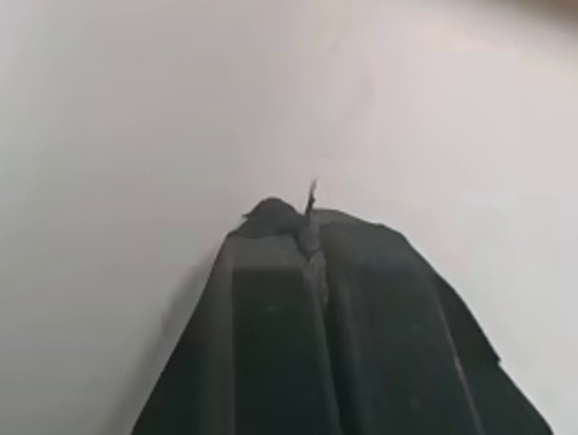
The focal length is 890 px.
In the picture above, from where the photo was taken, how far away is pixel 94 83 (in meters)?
0.103

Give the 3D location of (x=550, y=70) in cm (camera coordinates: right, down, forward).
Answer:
(3.3, -1.9, 11.5)

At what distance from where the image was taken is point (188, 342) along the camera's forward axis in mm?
72

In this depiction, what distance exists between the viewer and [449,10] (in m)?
0.115

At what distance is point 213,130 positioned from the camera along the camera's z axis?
106mm

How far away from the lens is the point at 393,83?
11.1 centimetres

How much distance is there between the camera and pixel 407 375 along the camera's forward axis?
0.065 m

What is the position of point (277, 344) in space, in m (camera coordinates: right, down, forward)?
(-0.001, 0.009, 0.067)

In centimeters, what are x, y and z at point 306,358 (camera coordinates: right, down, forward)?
(0.1, 1.0, 6.6)

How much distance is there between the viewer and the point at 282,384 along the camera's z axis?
0.065m

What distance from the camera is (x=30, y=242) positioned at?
0.326 ft

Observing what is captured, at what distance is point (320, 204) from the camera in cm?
10.7
